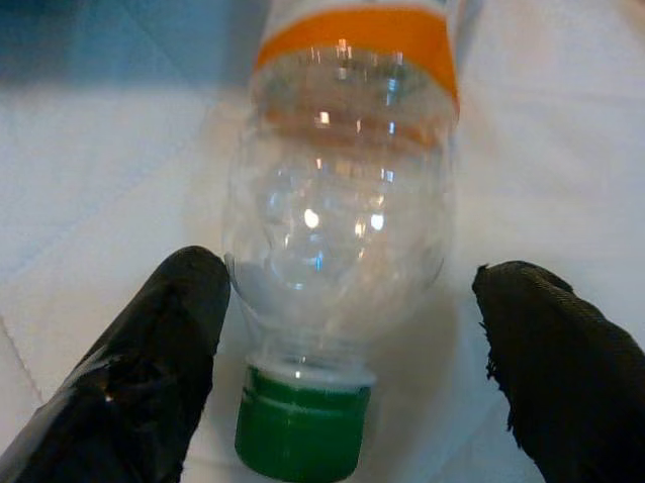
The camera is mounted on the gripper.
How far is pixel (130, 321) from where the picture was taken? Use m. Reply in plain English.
I'd say 0.067 m.

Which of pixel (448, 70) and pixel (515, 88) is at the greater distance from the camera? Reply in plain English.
Farther: pixel (515, 88)

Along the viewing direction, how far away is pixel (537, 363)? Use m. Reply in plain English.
Somewhere near 0.075 m.

